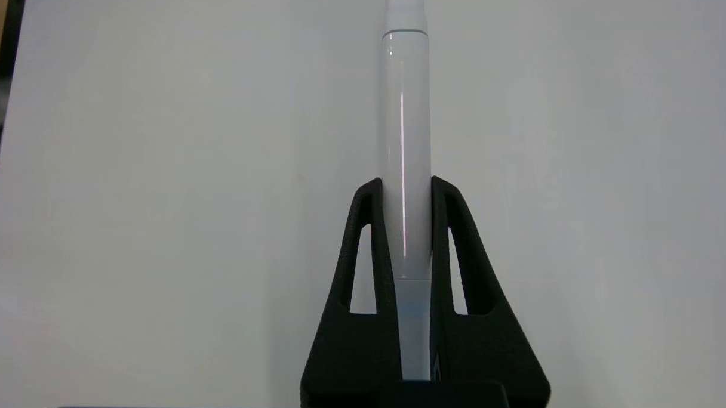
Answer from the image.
Give the pixel coordinates of the marker. (404, 141)
Is the spot at pixel (237, 372) out past 9 cm from the camera? Reply YES or NO. YES
If you measured straight from the spot at pixel (563, 181) to the spot at pixel (699, 126) with a ruler, what would you get (cm)? 8 cm
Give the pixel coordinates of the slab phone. This photo doesn't show any slab phone.
